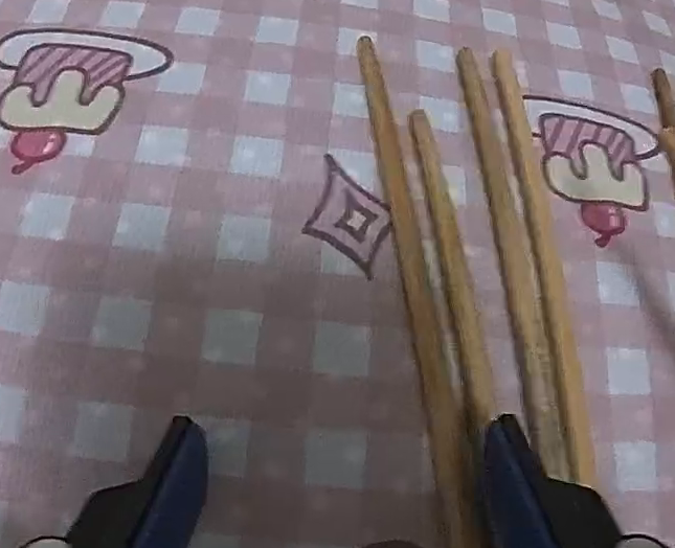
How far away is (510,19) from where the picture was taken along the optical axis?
0.670ft

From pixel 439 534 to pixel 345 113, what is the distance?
0.358ft

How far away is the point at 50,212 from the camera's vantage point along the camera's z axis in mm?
143

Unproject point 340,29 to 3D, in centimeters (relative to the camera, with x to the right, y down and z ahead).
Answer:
(0.1, -7.4, 18.6)

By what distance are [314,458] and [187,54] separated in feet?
0.378

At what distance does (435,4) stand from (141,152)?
110mm

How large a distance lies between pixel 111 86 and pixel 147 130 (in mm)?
20

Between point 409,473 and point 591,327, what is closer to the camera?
point 409,473

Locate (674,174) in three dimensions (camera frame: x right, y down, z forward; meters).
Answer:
(0.106, -0.031, 0.184)

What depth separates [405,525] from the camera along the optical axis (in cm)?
12.4

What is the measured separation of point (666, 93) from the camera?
0.648 ft

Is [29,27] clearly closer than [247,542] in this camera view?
No

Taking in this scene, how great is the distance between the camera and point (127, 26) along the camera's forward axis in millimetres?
174

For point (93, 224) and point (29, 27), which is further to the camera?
point (29, 27)

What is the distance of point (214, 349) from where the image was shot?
135mm

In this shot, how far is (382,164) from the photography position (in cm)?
16.3

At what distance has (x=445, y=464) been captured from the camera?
13.1 cm

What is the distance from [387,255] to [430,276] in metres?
0.011

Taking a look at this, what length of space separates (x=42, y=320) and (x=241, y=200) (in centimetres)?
5.5

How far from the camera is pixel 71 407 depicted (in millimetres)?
124

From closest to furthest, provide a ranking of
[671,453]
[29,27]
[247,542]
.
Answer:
[247,542] < [671,453] < [29,27]

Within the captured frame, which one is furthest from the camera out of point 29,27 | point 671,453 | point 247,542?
point 29,27

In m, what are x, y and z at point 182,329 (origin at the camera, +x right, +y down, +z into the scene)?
(-0.033, 0.012, 0.136)
